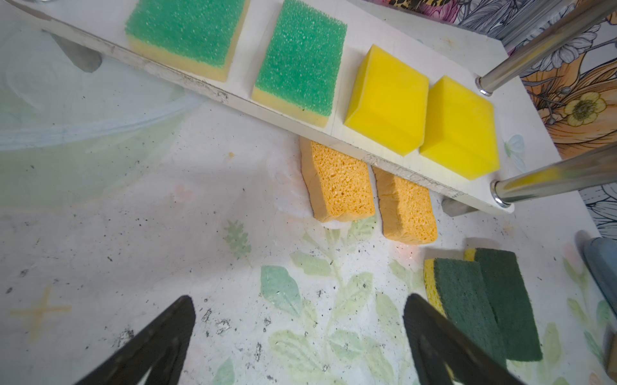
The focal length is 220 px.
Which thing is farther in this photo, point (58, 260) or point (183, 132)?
point (183, 132)

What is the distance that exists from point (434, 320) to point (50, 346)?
0.792 feet

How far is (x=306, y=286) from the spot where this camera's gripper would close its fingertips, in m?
0.128

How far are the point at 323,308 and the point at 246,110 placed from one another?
0.190 metres

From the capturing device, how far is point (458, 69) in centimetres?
30.9

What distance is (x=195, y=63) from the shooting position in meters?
0.165

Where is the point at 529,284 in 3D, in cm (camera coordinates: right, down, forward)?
(32.6, 13.2, 30.9)

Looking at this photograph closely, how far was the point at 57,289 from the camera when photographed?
16.1cm

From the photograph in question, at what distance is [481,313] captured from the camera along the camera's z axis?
24.0 centimetres

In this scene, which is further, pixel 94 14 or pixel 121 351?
pixel 94 14

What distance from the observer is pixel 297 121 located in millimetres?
193

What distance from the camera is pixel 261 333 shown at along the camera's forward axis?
0.191 metres

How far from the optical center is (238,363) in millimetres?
179

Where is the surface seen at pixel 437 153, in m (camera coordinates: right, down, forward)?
(0.138, -0.031, 0.218)

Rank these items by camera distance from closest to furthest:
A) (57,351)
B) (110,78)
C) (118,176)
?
(57,351) < (118,176) < (110,78)

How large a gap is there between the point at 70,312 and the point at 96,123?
0.494 feet

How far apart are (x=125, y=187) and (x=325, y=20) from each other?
241mm

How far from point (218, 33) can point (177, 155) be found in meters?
0.112

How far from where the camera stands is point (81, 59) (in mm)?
206

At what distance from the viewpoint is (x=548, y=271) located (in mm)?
329

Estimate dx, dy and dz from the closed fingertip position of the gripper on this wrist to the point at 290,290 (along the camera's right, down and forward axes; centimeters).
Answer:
(-0.9, 4.4, 11.5)

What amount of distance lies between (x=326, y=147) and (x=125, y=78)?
0.726 feet

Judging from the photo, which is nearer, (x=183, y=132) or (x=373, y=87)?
(x=373, y=87)

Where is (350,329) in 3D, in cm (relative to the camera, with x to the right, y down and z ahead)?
(4.9, 13.3, 21.4)

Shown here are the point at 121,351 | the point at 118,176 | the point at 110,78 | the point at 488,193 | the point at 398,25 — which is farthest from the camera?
the point at 398,25

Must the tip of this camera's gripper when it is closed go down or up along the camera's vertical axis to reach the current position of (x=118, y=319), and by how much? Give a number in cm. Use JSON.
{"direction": "down", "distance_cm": 4.5}

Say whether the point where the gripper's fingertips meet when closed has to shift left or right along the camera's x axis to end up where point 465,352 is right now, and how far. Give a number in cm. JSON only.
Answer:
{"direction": "right", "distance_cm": 4.9}
